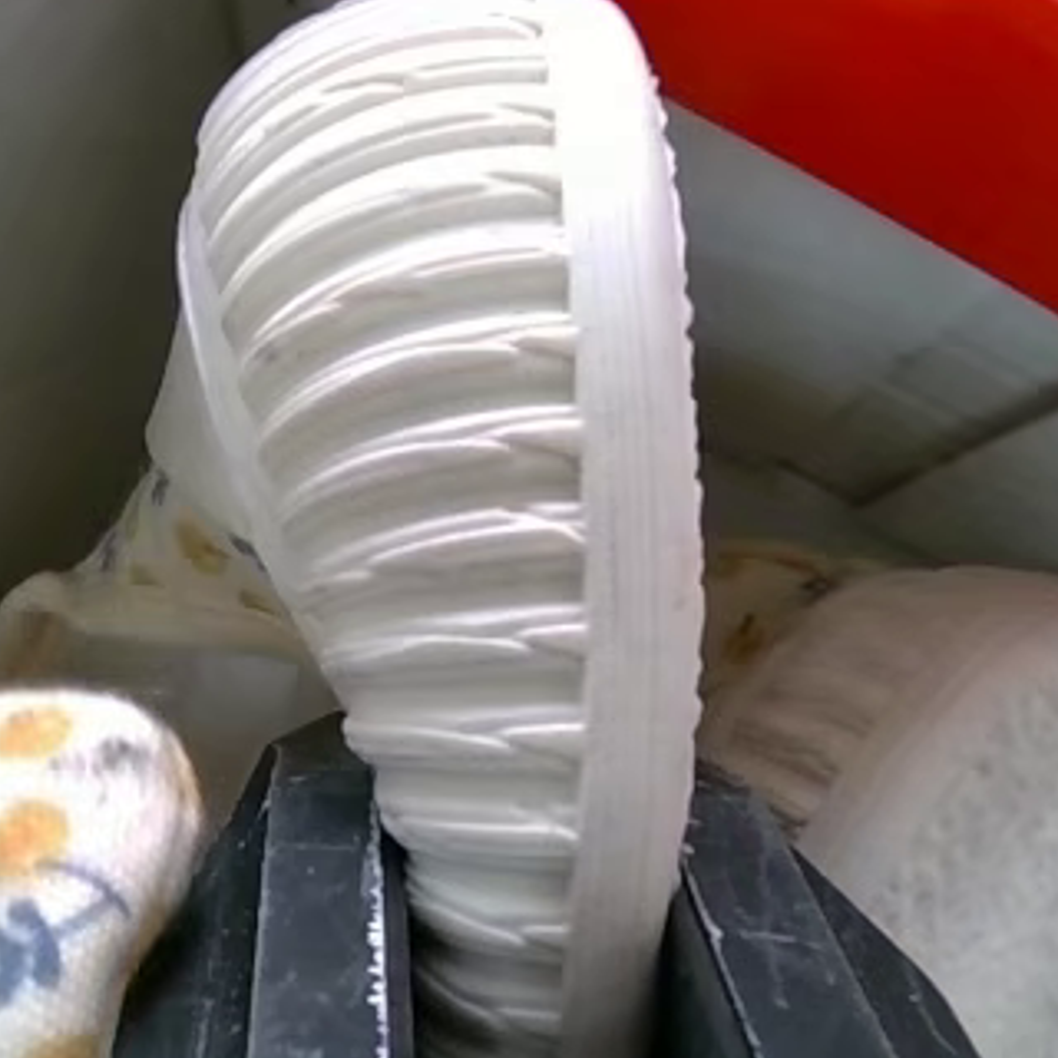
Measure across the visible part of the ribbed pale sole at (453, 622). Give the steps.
Actual size ≈ 2.1 cm
Endpoints: (301, 637), (703, 600)
Size in the image = √((703 - 301)² + (637 - 600)²) = 404 px
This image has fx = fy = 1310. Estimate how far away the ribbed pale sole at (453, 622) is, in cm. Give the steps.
Distance from the camera = focal length · actual size / size in the image = 1310 · 2.1 / 404 = 6.8 cm
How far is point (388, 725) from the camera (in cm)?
6.8
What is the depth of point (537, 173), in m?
0.07
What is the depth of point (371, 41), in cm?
7.1
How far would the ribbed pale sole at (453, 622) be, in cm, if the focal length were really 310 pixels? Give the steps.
Distance from the camera = focal length · actual size / size in the image = 310 · 2.1 / 404 = 1.6 cm
